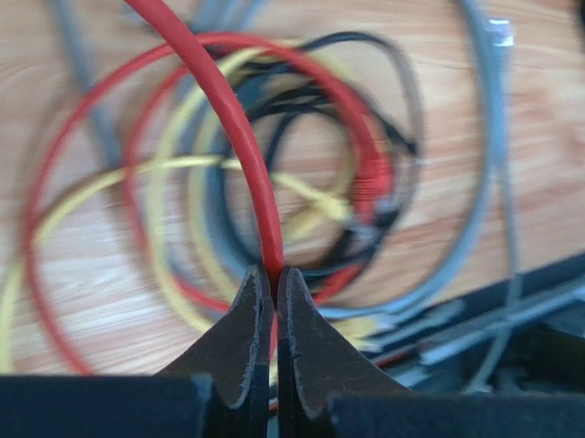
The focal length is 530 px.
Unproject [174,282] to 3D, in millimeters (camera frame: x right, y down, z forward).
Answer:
(-66, 35, 291)

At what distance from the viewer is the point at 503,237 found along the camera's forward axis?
0.481 meters

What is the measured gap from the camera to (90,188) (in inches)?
10.26

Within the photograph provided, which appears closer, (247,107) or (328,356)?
(328,356)

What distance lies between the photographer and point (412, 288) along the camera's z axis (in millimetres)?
420

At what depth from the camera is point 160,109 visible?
0.285m

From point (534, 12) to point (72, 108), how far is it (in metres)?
0.410

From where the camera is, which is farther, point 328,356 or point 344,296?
point 344,296

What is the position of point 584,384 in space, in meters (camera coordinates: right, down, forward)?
(0.245, 0.139, 0.444)

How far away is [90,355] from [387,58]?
278 millimetres

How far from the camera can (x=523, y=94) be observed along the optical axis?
47.5 centimetres

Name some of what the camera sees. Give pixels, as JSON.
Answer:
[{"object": "cables", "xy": [300, 175]}]

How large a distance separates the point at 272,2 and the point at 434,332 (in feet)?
0.963

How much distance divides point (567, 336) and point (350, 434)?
0.523 meters

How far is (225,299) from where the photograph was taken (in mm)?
321

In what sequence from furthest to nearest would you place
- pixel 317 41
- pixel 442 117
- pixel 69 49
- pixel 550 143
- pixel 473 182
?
1. pixel 550 143
2. pixel 473 182
3. pixel 442 117
4. pixel 317 41
5. pixel 69 49

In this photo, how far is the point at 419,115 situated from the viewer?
1.324 ft

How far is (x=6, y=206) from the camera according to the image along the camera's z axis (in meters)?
0.249
